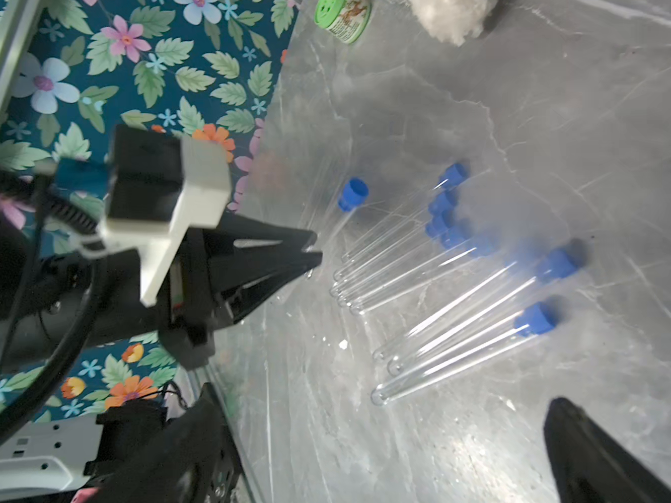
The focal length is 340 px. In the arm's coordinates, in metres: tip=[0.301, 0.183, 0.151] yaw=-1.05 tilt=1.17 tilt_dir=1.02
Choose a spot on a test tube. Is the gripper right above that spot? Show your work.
Test tube: at (533, 321)
Going straight down, the gripper lands at: (574, 416)
Error right in the image ≈ -0.006 m
Error up in the image ≈ 0.045 m
Image right, in the arm's axes = (cos(yaw), sin(yaw)) = (cos(-1.05), sin(-1.05)) = (0.498, -0.867)
Image up, in the arm's axes = (-sin(yaw), cos(yaw)) = (0.867, 0.498)
Move = error right × image right + error up × image up = -0.006 × (0.498, -0.867) + 0.045 × (0.867, 0.498) = (0.036, 0.028) m
New position = tip + move = (0.301, 0.183) + (0.036, 0.028) = (0.337, 0.211) m
Length of the move = √(0.036² + 0.028²) = 0.046 m
Lined up (within 0.02 m)? 0.046 ≥ 0.02, so no
